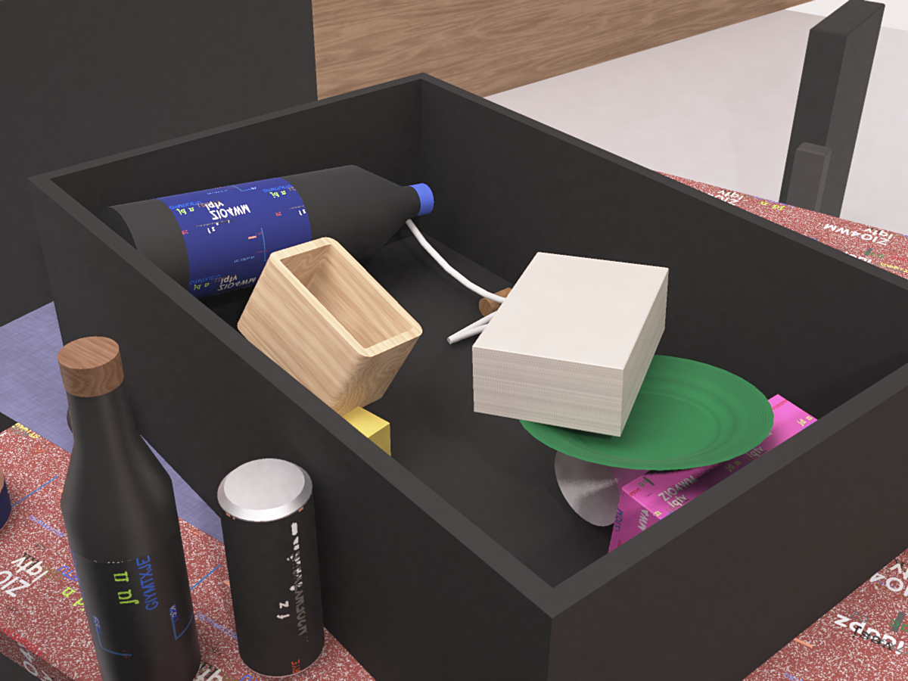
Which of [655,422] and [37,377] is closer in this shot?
[655,422]

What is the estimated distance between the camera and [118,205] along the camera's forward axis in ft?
2.918

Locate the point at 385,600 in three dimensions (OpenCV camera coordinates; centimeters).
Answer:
(-3.9, 14.6, 62.6)

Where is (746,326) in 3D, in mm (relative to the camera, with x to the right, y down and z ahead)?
(227, -11, 865)

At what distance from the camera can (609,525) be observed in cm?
79.2

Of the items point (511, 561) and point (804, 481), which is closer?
point (511, 561)

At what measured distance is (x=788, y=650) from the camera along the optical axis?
70.1 cm

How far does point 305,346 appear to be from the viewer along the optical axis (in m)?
0.799

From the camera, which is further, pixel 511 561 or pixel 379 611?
pixel 379 611

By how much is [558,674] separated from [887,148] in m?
3.529

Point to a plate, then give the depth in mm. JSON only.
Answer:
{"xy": [674, 421], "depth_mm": 723}

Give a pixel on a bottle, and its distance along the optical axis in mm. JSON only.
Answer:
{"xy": [264, 223], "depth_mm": 927}

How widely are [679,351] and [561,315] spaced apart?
24.8 centimetres

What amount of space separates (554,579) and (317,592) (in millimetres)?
170

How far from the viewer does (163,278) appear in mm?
749

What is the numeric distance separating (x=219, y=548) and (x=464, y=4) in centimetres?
329.5

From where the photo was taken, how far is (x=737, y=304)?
0.865 m

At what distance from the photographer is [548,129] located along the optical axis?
97.5 cm

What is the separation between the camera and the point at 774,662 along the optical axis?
0.693 meters
